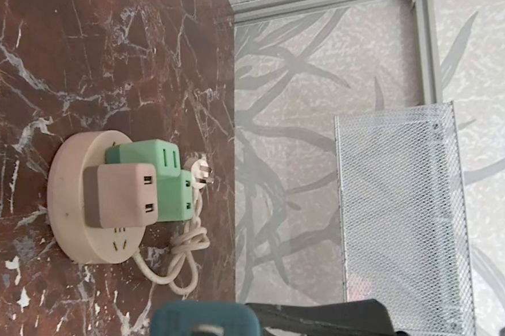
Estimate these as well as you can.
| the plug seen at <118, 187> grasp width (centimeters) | 5 |
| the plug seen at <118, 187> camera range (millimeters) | 259 |
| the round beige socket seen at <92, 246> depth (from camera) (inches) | 11 |
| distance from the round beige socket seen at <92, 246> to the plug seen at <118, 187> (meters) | 0.05 |
